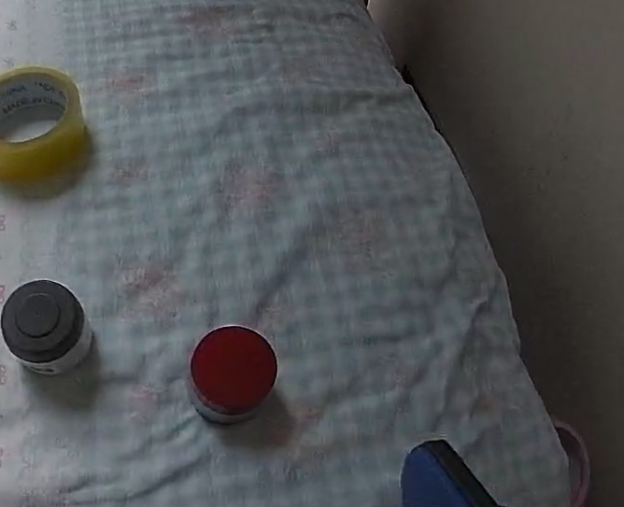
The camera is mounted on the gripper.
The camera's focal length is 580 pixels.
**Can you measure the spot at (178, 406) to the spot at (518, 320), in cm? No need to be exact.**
45 centimetres

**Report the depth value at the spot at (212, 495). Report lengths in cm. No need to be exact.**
33 centimetres

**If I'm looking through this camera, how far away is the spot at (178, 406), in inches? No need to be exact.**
14 inches

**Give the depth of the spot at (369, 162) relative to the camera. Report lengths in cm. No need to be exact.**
49 centimetres

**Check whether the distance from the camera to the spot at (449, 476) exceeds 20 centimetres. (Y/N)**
N

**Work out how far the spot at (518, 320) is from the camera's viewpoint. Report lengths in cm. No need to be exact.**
65 centimetres

